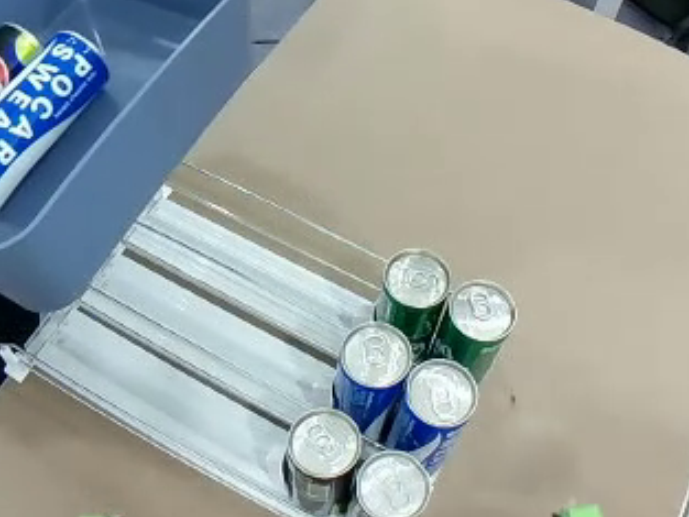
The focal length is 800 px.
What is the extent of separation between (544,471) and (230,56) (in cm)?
43.8

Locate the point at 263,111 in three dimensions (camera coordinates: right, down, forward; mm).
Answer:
(-89, -162, 859)

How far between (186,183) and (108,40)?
21.1 centimetres

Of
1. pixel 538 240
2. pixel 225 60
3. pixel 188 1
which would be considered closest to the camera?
pixel 225 60

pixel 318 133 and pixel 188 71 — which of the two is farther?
pixel 318 133

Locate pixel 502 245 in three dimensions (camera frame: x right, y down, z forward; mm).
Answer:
(160, -14, 788)

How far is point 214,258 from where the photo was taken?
29.39 inches

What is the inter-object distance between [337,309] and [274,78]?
0.31m

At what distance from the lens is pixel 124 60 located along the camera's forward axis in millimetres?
604

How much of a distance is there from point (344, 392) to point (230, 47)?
0.876 feet

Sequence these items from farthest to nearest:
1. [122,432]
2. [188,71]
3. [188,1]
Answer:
[122,432] > [188,1] > [188,71]

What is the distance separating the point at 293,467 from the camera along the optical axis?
0.54 m

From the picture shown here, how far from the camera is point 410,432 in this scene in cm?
56.5

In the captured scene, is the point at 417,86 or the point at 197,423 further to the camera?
the point at 417,86

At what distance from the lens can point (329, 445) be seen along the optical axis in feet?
1.77

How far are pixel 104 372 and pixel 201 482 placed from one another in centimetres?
13.3

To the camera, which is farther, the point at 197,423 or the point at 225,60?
the point at 197,423

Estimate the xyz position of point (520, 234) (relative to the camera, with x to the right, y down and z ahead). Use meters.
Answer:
(0.180, -0.025, 0.798)

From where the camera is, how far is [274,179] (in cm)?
81.0

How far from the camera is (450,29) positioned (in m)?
0.95

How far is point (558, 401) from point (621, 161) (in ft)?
1.03

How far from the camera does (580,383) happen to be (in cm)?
71.5

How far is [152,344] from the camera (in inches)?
27.40
